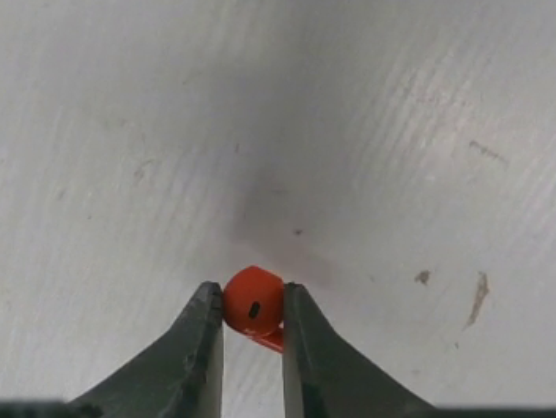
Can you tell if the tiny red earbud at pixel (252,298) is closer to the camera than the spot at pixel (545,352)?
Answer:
yes
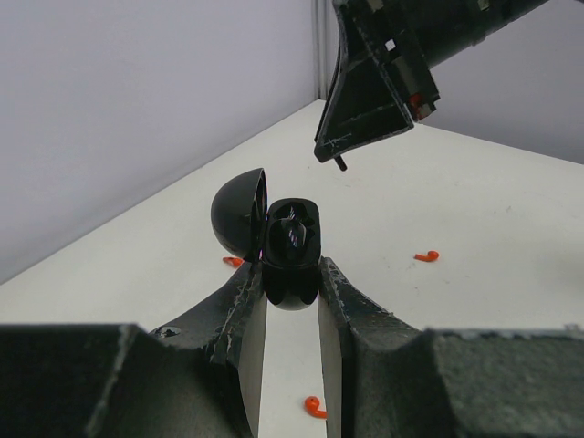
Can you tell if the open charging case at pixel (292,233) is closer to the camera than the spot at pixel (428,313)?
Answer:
yes
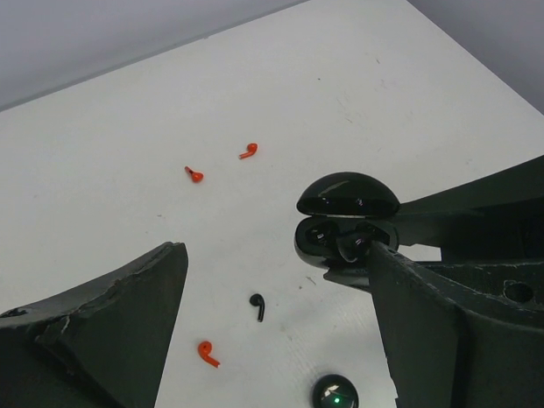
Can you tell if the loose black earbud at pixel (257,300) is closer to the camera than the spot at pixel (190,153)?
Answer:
yes
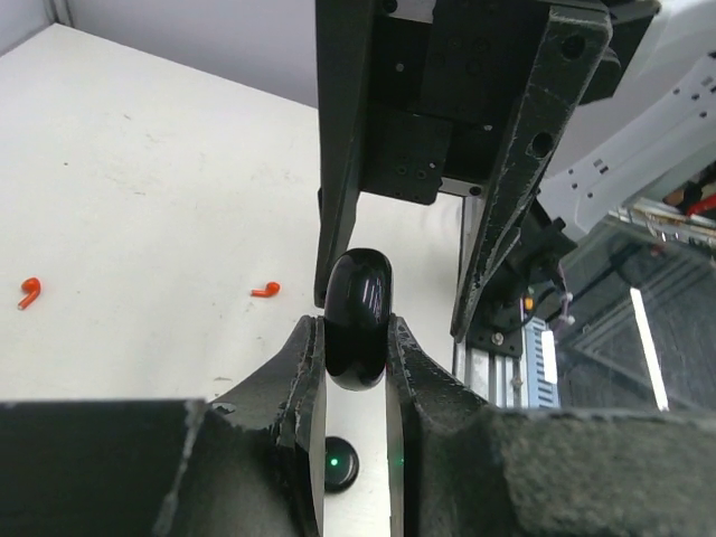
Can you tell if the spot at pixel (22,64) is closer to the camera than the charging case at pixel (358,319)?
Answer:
no
